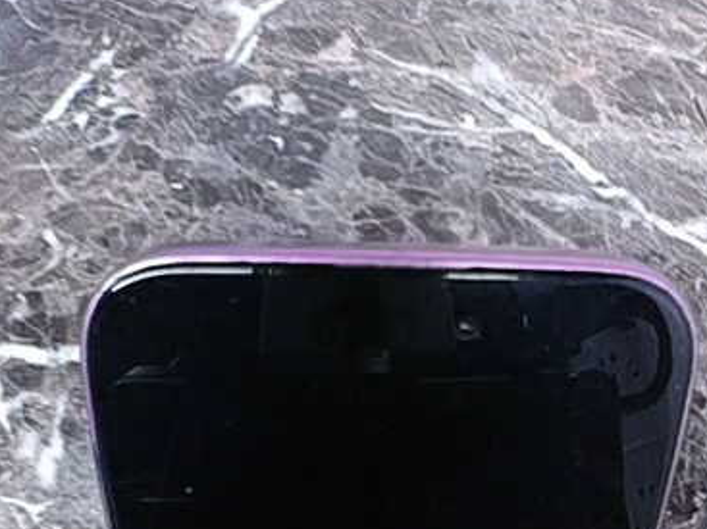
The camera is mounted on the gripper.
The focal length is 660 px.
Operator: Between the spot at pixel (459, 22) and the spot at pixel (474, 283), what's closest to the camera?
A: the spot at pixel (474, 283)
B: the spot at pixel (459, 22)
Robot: A
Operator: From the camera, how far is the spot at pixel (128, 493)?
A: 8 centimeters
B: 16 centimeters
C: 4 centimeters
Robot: A
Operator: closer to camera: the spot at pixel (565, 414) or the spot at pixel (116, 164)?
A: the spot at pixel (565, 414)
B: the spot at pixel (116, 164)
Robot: A
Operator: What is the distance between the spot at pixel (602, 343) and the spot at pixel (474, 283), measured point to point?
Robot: 2 centimeters
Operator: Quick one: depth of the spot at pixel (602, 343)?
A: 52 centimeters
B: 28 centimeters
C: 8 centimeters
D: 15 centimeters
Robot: C
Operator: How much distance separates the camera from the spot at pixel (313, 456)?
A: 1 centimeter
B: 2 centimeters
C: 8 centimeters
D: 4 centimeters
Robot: C
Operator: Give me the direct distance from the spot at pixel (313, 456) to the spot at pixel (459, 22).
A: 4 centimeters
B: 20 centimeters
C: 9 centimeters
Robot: B
